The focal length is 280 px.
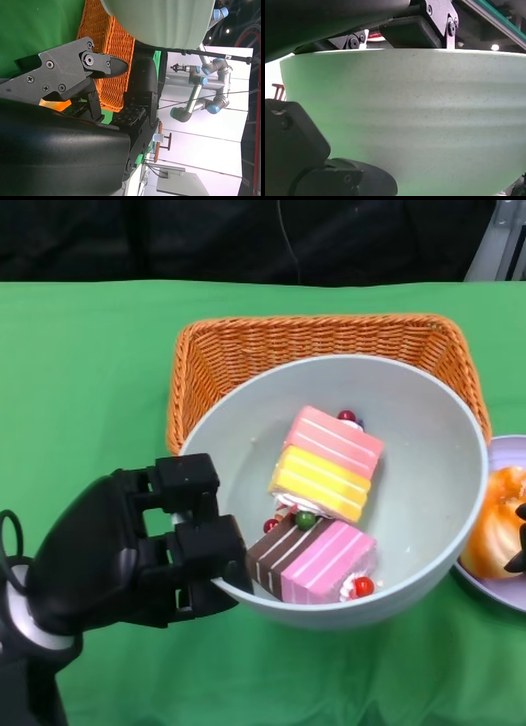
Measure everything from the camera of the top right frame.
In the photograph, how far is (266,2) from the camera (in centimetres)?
5.1

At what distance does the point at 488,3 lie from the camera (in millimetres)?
4185

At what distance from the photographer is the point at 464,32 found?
491.0 centimetres

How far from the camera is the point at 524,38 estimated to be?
470.5 cm

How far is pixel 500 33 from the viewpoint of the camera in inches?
195.98

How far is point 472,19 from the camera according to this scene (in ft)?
16.132

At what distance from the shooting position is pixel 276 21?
53 mm

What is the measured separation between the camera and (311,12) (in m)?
0.056

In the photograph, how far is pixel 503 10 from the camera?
15.176ft
